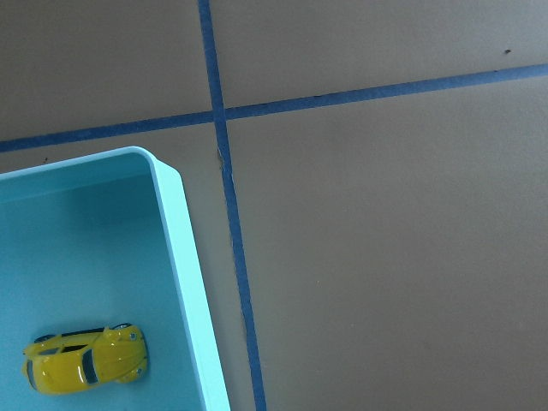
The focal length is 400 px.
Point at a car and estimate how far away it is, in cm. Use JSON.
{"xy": [77, 361], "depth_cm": 33.1}
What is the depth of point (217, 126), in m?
0.354
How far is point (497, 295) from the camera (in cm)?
36.3
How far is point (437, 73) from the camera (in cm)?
35.1
